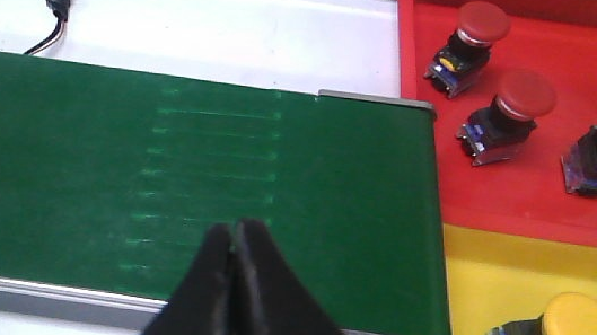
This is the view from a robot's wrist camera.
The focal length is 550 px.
Going by the hand-eye camera, the hand must shift toward the yellow button located at [570, 314] down.
The forward offset of the red tray located at [518, 195] from the gripper's fingertips along the tool axis is 26.6 centimeters.
The yellow tray located at [502, 276] appears at a camera distance of 37.4 centimeters.
Aiming the tool tip at the yellow tray located at [502, 276] without moving forward requires 17.6 centimeters to the right and 16.2 centimeters down.
To reach the yellow button located at [570, 314], the hand has to go right.
